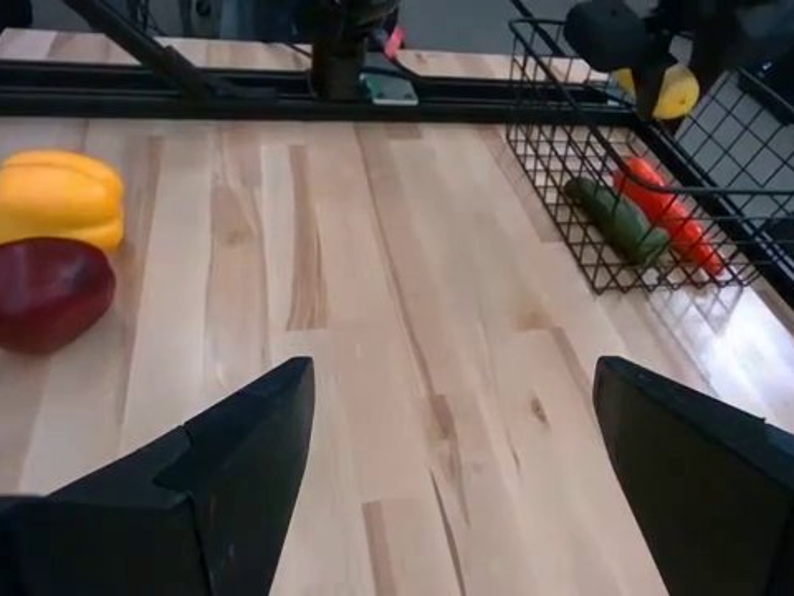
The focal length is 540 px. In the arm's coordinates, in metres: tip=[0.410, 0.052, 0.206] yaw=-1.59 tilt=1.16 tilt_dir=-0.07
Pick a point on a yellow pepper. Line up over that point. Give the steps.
Yellow pepper: pixel (53, 192)
Spot straight below the gripper: below the picture
Error right in the picture ≈ -0.232 m
Error up in the picture ≈ 0.228 m
Picture right, in the arm's axes = (cos(yaw), sin(yaw)) = (cos(-1.59), sin(-1.59)) = (-0.019, -1.000)
Picture up, in the arm's axes = (-sin(yaw), cos(yaw)) = (1.000, -0.019)
Move = error right × picture right + error up × picture up = -0.232 × (-0.019, -1.000) + 0.228 × (1.000, -0.019) = (0.232, 0.228) m
Goal = tip + move = (0.410, 0.052) + (0.232, 0.228) = (0.642, 0.280) m
Distance to move = √(0.232² + 0.228²) = 0.325 m
Already lined up (within 0.02 m)? 0.325 ≥ 0.02, so no
